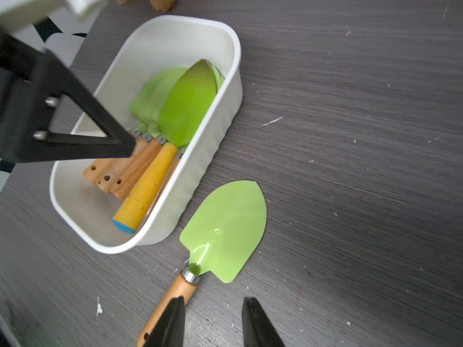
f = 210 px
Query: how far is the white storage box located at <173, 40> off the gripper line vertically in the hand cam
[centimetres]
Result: up: 12.5 centimeters
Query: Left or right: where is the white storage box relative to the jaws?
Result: left
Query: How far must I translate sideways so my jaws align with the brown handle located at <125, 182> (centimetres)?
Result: left: 11.0 centimeters
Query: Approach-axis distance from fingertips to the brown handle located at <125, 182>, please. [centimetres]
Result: 16.0 centimeters
